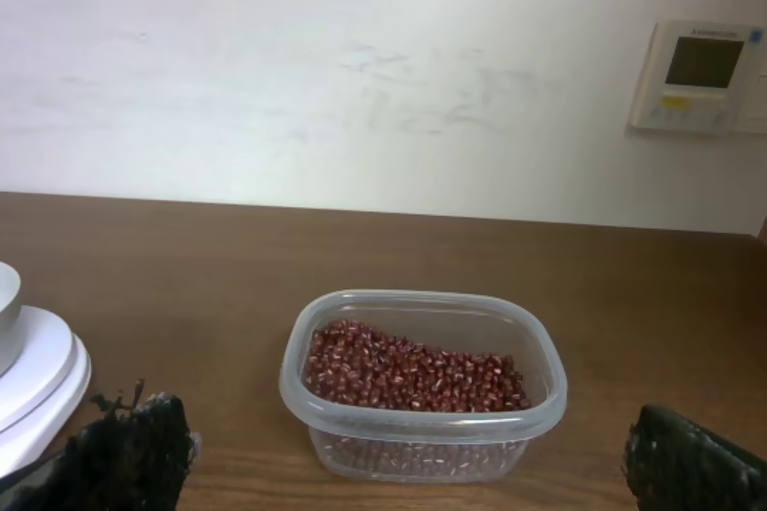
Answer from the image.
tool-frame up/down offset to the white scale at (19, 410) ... 0.119 meters down
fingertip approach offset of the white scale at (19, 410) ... 0.127 meters
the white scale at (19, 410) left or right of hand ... left
